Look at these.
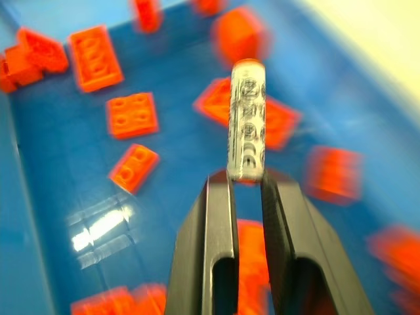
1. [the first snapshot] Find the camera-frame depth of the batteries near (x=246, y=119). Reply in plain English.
Somewhere near 10.5 centimeters.
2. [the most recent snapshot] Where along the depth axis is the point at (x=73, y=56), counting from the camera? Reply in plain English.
Its depth is about 22.4 centimeters.
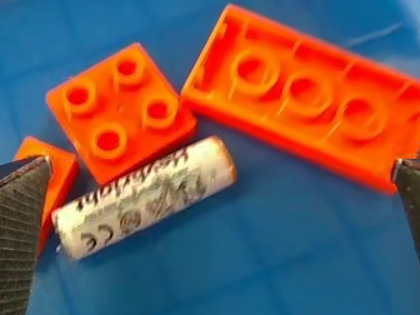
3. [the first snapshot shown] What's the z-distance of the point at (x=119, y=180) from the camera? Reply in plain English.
Around 17.9 centimeters.
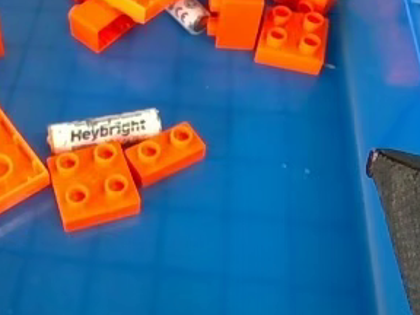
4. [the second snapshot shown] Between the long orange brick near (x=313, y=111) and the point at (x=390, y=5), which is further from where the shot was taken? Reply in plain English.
Probably the point at (x=390, y=5).
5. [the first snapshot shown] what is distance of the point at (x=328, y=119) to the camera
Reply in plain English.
18.2 centimeters from the camera.
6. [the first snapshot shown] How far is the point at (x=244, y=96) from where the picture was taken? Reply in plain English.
10.7 centimeters, roughly.
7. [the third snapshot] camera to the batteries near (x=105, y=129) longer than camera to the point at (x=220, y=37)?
Nope.
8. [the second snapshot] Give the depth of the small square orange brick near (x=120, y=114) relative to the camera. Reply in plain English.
The small square orange brick near (x=120, y=114) sits about 13.5 centimeters away.
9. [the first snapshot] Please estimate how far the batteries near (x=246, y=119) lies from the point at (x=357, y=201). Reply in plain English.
That's roughly 10.6 centimeters.
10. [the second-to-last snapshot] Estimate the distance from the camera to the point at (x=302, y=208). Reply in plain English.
Depth: 13.4 centimeters.
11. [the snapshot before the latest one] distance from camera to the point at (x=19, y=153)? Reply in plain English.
Roughly 12.8 centimeters from the viewpoint.
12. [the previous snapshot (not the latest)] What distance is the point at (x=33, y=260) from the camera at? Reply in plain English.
Somewhere near 8.8 centimeters.
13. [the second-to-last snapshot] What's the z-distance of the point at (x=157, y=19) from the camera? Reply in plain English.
14.8 centimeters from the camera.
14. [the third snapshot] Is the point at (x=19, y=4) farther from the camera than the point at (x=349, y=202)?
Yep.
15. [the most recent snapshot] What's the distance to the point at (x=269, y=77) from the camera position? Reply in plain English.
It's 26.5 centimeters away.
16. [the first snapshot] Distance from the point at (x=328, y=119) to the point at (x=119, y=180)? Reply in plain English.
It's about 15.3 centimeters.
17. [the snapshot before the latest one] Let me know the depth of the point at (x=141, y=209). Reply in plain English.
Estimated at 12.2 centimeters.
